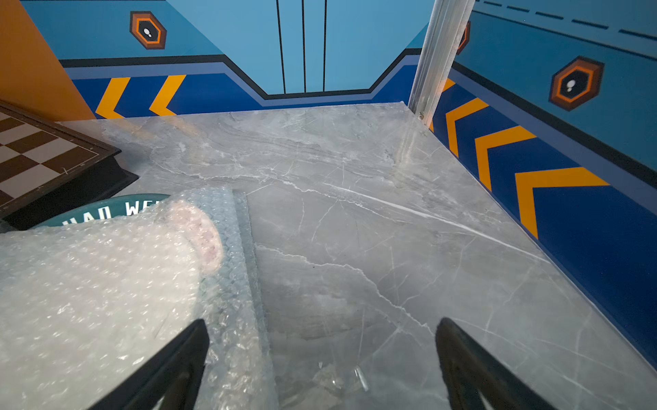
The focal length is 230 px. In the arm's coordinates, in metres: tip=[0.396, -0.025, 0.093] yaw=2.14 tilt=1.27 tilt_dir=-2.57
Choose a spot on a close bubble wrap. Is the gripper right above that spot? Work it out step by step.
Close bubble wrap: at (106, 285)
Spot straight below the gripper: (321, 380)
Gap right in the picture ≈ -0.139 m
Gap up in the picture ≈ 0.037 m
Picture right, in the arm's axes = (cos(yaw), sin(yaw)) = (cos(2.14), sin(2.14)) = (-0.539, 0.842)
Picture up, in the arm's axes = (-sin(yaw), cos(yaw)) = (-0.842, -0.539)
Move = gap right × picture right + gap up × picture up = -0.139 × (-0.539, 0.842) + 0.037 × (-0.842, -0.539) = (0.044, -0.137) m
Goal = tip + move = (0.396, -0.025) + (0.044, -0.137) = (0.440, -0.162) m
Length of the move = √(0.044² + (-0.137)²) = 0.144 m
Lined up (within 0.02 m)? 0.144 ≥ 0.02, so no
